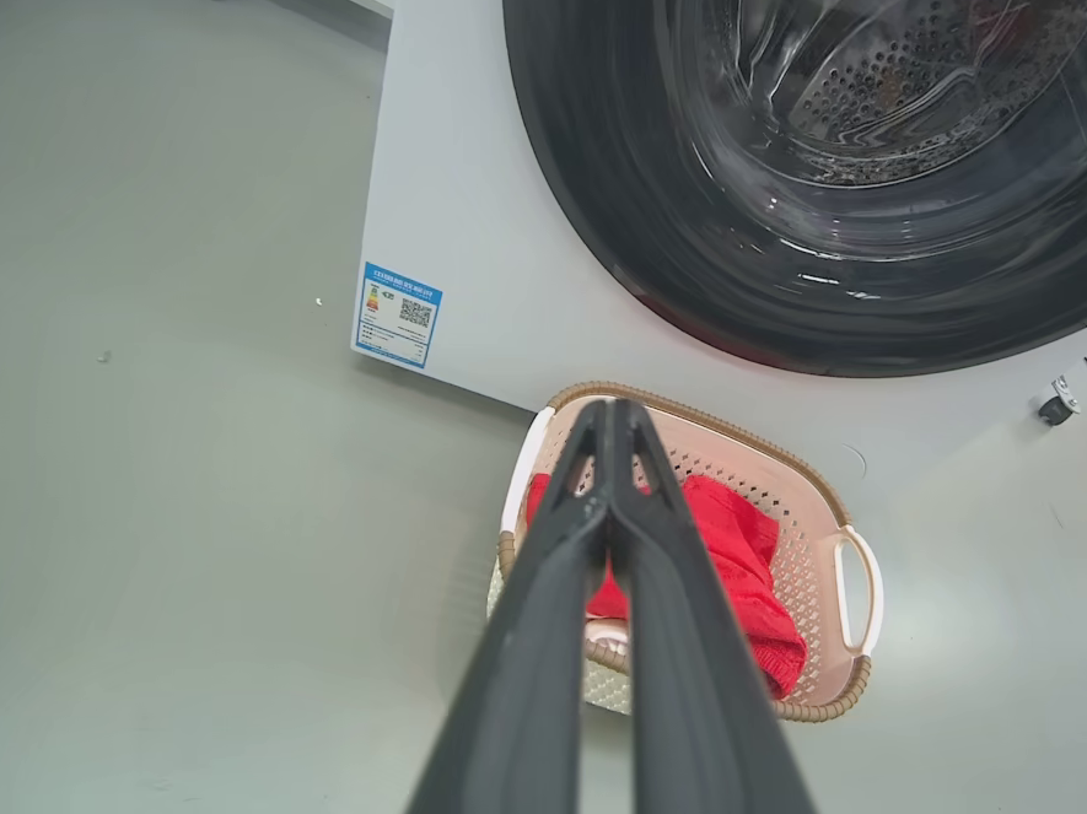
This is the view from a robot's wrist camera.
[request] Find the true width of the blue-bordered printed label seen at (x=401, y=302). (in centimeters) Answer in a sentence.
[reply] From the image, the width of the blue-bordered printed label seen at (x=401, y=302) is estimated at 6.9 cm.
